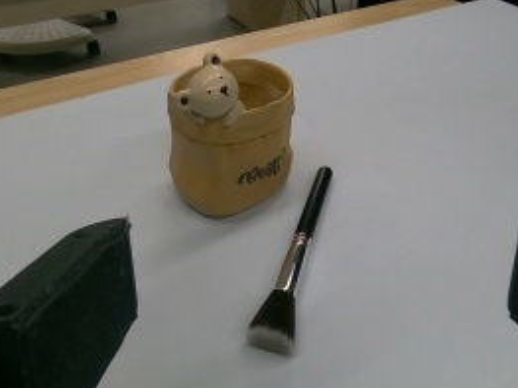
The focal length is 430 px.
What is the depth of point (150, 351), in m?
0.219
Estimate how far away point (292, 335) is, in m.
0.217
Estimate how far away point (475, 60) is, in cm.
48.1
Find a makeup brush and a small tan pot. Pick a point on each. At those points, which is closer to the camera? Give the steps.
Makeup brush: pixel (270, 325), depth ≈ 21.4 cm
Small tan pot: pixel (229, 160), depth ≈ 25.6 cm
Depths: 21.4 < 25.6
Closer: makeup brush
